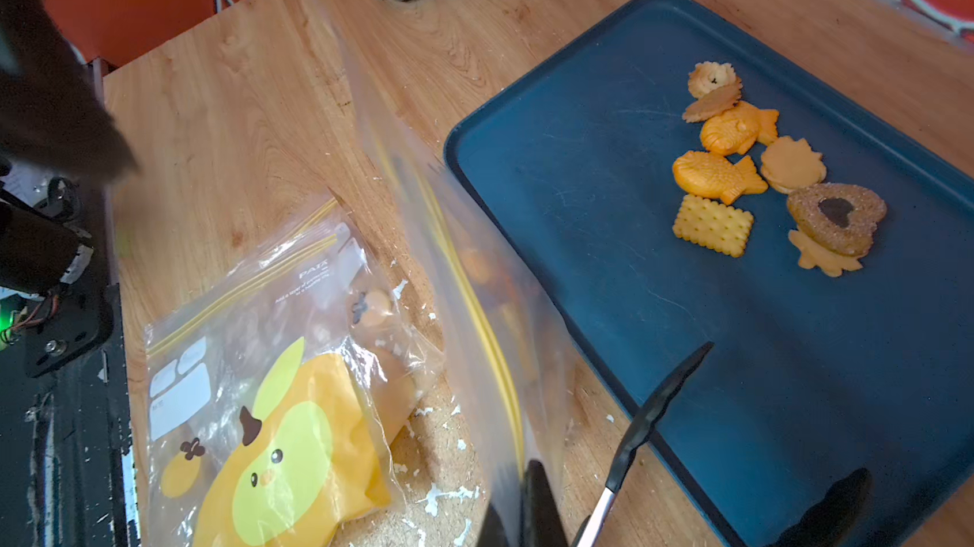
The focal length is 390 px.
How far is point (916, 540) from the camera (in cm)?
20.5
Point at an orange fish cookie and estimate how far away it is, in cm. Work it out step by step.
Location: (743, 124)
Endpoints: (702, 141), (778, 115)
Size in pixels = √((778 − 702)² + (141 − 115)²) = 80 px
Actual size ≈ 6.4 cm
Distance = focal length × actual size / size in pixels = 390 × 6.4 / 80 = 31.2 cm
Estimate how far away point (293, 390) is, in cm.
24.8
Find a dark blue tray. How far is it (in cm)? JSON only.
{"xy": [885, 368], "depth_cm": 23.3}
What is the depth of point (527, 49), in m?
0.390
